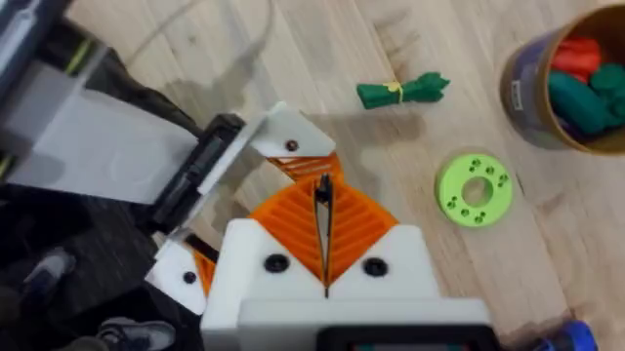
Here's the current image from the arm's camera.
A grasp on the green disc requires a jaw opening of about 9 cm.
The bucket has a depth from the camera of 36 cm.
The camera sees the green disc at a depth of 42 cm.
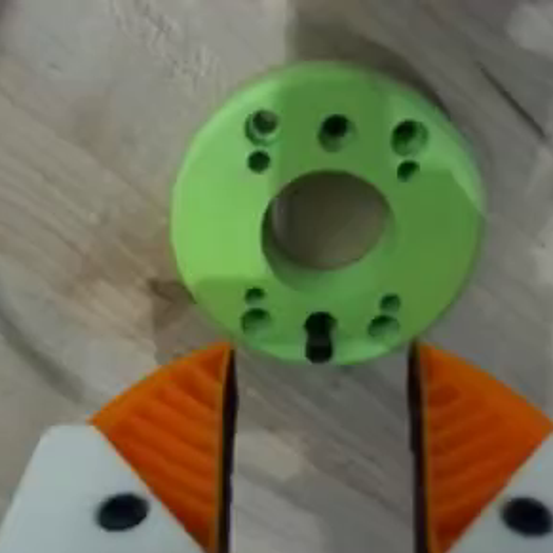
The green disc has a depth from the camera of 19 cm.
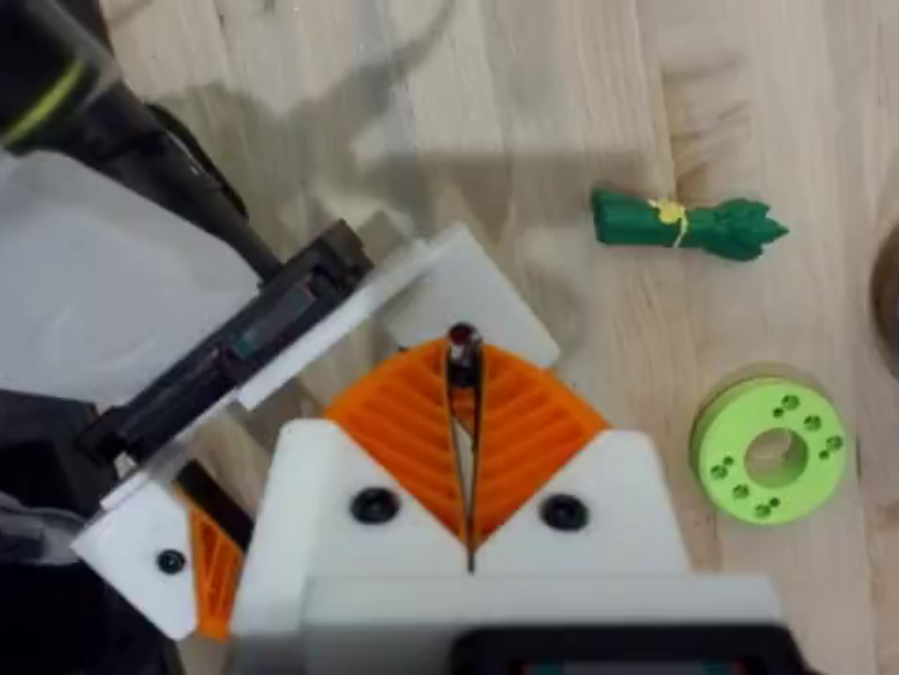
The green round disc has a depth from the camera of 39 cm.
